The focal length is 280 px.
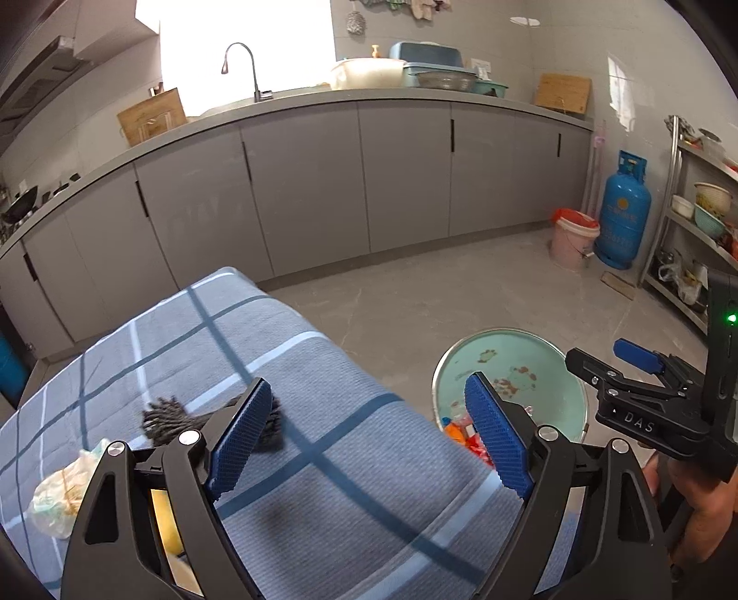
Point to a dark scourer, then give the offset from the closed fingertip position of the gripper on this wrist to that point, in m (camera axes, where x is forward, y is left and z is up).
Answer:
(170, 417), offset (0.041, 0.152, -0.055)

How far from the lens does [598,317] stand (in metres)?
0.907

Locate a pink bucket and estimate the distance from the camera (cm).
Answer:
(574, 237), 105.5 cm

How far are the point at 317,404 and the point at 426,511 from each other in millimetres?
116

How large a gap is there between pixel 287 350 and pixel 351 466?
0.128 meters

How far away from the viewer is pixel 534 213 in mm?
1421

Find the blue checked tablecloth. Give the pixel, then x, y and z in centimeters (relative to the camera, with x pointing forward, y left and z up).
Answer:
(295, 364), at (24.6, 6.3, -5.5)

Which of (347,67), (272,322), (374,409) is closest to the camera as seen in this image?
(374,409)

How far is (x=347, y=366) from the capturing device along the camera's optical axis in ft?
0.805

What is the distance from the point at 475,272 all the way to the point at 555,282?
403 millimetres

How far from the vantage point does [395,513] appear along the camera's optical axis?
0.457ft

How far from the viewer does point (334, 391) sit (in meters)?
0.220

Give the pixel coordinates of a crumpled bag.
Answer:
[57,491]

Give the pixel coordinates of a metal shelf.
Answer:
[696, 231]

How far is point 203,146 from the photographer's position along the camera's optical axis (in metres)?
0.756

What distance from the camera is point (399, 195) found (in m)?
1.121

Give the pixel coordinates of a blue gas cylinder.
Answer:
(622, 212)

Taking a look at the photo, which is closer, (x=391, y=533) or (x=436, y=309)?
(x=391, y=533)

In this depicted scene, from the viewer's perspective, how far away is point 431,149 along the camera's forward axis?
1035mm

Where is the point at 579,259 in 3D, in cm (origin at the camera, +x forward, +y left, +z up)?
(111.1, -106.3, 21.5)

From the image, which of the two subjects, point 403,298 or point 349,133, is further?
point 403,298

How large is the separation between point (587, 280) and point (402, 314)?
3.242ft

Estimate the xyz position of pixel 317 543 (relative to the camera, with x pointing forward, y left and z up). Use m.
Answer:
(0.126, 0.029, -0.147)
